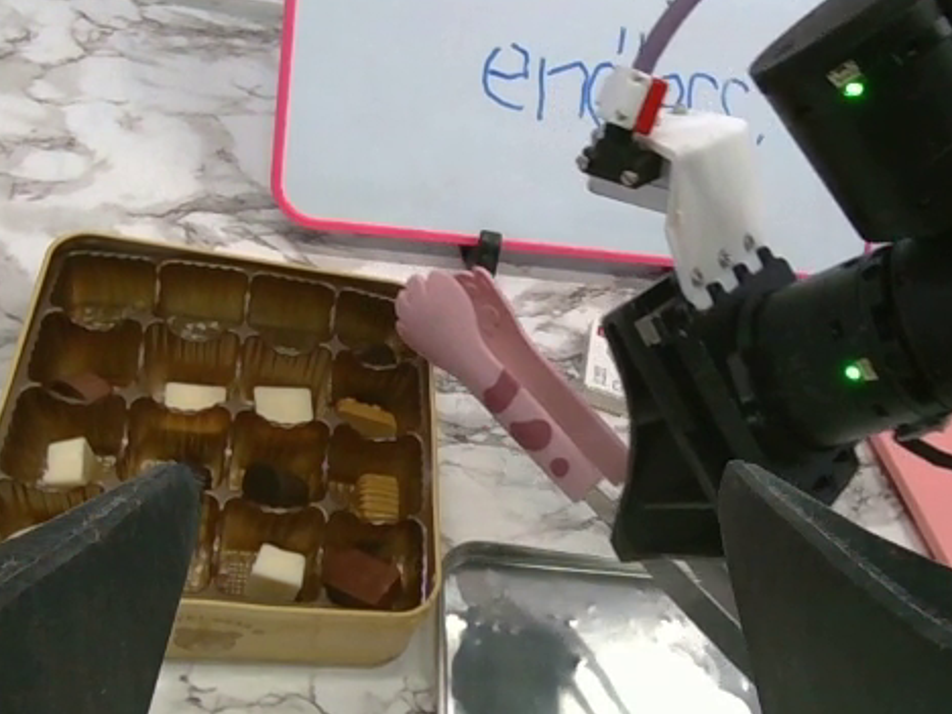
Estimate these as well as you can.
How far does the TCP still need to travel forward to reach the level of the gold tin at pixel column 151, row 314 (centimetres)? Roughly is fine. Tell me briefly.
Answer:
I'd say 20 centimetres.
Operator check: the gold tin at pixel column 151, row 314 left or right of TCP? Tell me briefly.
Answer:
left
